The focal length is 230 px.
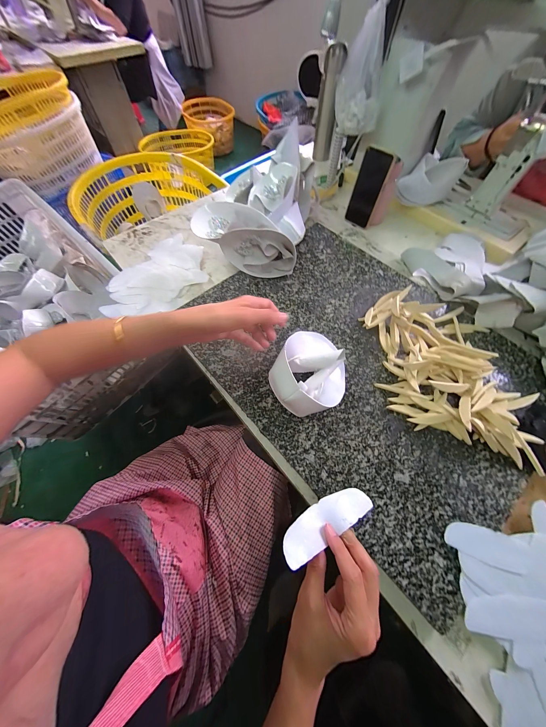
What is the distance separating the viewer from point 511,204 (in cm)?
69.2

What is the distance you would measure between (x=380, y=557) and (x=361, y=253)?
56.3 cm

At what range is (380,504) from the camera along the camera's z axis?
31.1 cm

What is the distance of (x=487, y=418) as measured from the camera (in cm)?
32.0

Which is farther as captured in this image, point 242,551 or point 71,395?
point 71,395

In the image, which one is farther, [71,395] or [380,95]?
[380,95]

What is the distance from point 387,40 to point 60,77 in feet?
5.770

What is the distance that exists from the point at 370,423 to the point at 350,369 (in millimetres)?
94

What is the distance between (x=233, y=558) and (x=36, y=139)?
209.7 centimetres

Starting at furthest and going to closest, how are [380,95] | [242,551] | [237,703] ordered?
[237,703] → [380,95] → [242,551]

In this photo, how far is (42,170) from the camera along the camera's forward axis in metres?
1.287

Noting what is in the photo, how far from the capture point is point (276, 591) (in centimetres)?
82.5

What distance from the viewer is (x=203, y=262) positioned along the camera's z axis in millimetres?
540

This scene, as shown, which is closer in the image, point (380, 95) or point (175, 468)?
point (175, 468)

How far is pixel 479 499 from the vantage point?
313 millimetres

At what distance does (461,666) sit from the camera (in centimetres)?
25.6

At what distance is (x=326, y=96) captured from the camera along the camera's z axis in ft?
2.282

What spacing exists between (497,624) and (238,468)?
1.234ft

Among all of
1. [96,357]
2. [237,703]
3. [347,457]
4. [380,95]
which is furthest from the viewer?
[237,703]

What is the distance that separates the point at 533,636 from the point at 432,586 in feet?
0.367

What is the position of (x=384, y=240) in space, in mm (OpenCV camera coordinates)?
(304, -336, 627)

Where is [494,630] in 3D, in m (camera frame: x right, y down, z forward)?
(0.248, 0.298, 0.257)

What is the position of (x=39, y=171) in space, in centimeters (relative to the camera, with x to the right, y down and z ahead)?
(-130.5, -107.3, 128.6)
